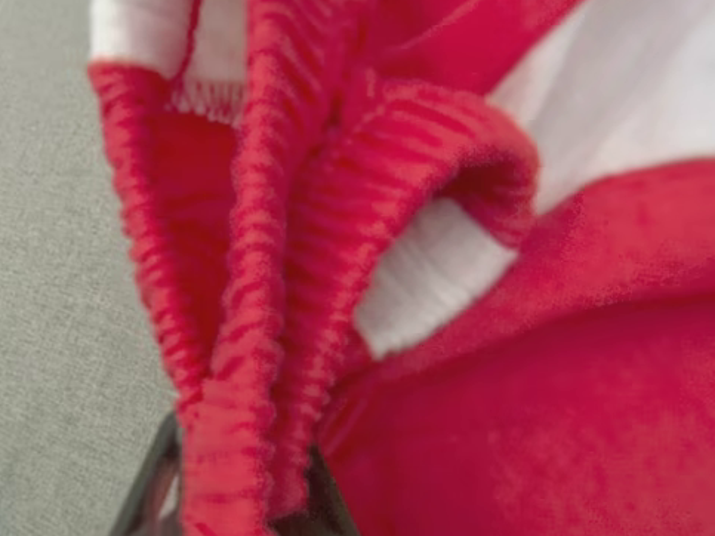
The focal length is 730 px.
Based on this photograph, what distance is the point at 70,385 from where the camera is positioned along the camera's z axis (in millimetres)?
228

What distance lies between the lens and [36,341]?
24.5 centimetres

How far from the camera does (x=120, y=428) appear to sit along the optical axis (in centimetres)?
21.0

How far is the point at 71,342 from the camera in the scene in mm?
236

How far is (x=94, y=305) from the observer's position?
239 millimetres

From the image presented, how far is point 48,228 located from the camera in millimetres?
271

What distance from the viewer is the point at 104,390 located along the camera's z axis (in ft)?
0.722

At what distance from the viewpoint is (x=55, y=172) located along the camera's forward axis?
0.286 metres
